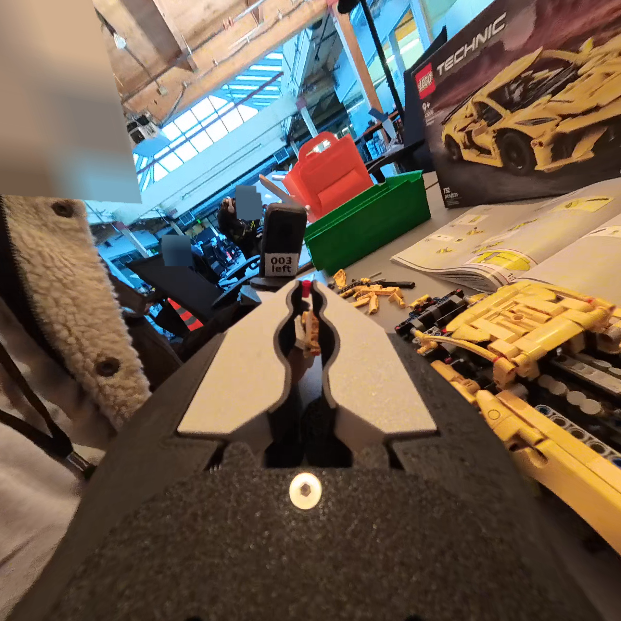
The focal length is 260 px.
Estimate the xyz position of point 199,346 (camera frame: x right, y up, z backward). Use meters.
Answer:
(-0.146, -0.046, -0.341)

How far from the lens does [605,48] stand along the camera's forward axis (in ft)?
0.910

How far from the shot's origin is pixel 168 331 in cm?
340.1

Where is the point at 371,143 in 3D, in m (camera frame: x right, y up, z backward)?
(0.964, 2.651, -4.139)

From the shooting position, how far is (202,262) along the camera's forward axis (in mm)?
4369

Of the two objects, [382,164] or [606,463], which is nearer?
[606,463]

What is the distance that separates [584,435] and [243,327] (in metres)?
0.167

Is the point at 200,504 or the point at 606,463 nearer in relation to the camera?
the point at 200,504

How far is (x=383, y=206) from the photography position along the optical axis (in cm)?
56.0

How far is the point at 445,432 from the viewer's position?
64mm

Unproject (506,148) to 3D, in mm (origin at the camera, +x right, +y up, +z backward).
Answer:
(306, 253, -410)

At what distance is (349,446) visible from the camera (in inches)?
2.96

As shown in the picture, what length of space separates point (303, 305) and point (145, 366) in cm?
20.1

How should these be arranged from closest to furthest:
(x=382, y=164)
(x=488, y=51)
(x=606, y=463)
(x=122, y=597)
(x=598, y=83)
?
(x=122, y=597) < (x=606, y=463) < (x=598, y=83) < (x=488, y=51) < (x=382, y=164)

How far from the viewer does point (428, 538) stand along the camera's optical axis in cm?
4.4

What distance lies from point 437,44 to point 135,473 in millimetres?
1550

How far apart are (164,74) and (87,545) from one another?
5908mm

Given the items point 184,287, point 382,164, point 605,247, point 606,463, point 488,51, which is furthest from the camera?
point 184,287

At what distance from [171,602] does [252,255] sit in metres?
3.384

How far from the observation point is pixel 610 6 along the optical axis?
0.856ft

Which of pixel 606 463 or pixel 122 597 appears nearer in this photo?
pixel 122 597

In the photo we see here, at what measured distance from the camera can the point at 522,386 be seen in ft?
0.500

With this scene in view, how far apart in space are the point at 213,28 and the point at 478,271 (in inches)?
226.42
